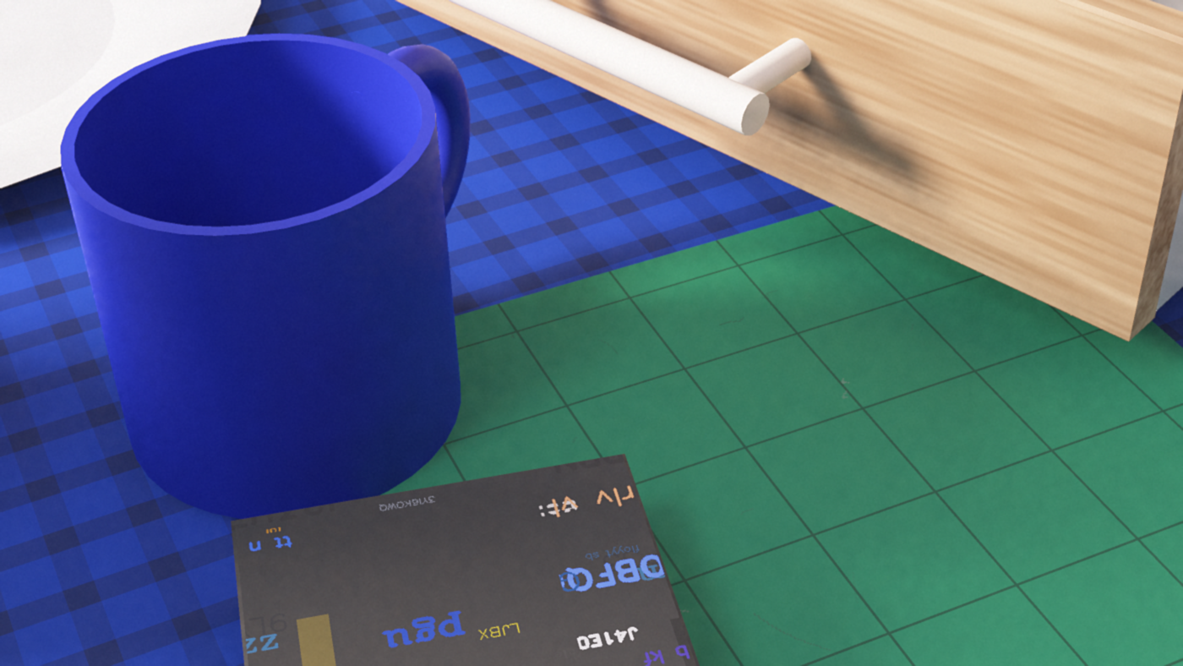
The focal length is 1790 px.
**depth of pixel column 814, row 211
Measure in inches. Roughly is fine. Format: JSON**
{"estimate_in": 20}

**Give the depth of pixel column 721, row 90 relative to the camera. Measure in inches. Roughly is fine. Format: JSON**
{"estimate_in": 17}

**How far into the scene is the mug at column 287, row 307, counting from the camera? Measure in inches. Roughly is fine. Format: JSON**
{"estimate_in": 15}

**How much distance separates the camera from pixel column 193, row 476? Measure in inches. Roughly is fine. Format: JSON**
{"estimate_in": 16}

